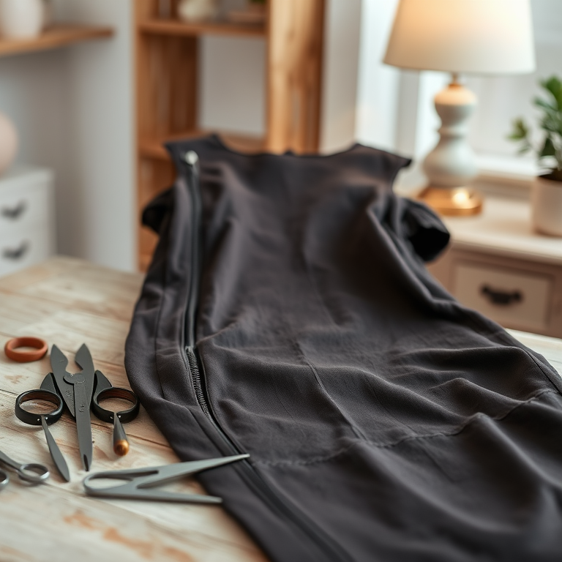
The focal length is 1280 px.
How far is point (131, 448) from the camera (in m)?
1.025
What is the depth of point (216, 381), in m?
1.100
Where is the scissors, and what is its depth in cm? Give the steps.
Pixel: (155, 478)
Edges: (85, 489), (248, 456)
Span in pixels = √((248 − 85)² + (489 − 456)²) = 166 px
True span ≈ 12.6 cm
Depth = focal length × true span ÷ span in pixels = 1280 × 12.6 ÷ 166 = 97.2 cm
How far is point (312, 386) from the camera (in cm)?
108.5
